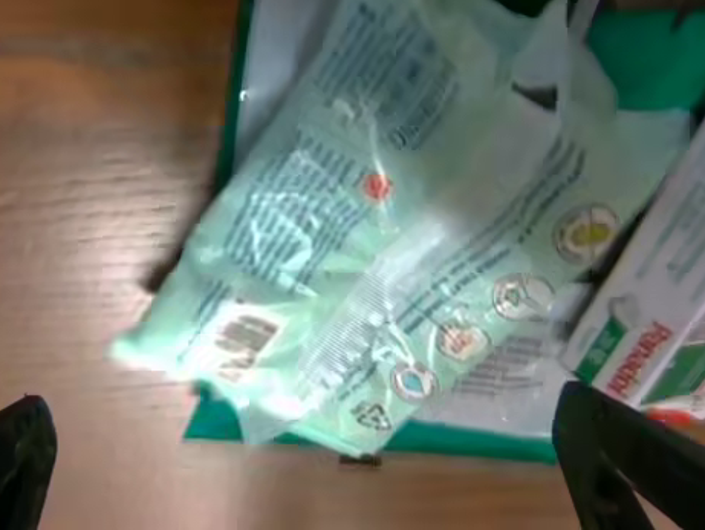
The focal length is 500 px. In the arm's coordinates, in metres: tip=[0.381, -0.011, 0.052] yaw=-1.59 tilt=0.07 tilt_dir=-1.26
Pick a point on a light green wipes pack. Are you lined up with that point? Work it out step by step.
Light green wipes pack: at (425, 199)
Spot straight below the gripper: (285, 334)
Gap right in the image ~ 0.029 m
Gap up in the image ~ 0.039 m
Image right, in the arm's axes = (cos(yaw), sin(yaw)) = (cos(-1.59), sin(-1.59)) = (-0.019, -1.000)
Image up, in the arm's axes = (-sin(yaw), cos(yaw)) = (1.000, -0.019)
Move = gap right * image right + gap up * image up = 0.029 * (-0.019, -1.000) + 0.039 * (1.000, -0.019) = (0.038, -0.030) m
New position = tip + move = (0.381, -0.011) + (0.038, -0.030) = (0.419, -0.041) m
Distance to move = sqrt(0.038**2 + (-0.030)**2) = 0.048 m
Lined up (within 0.02 m)? 0.048 >= 0.02, so no
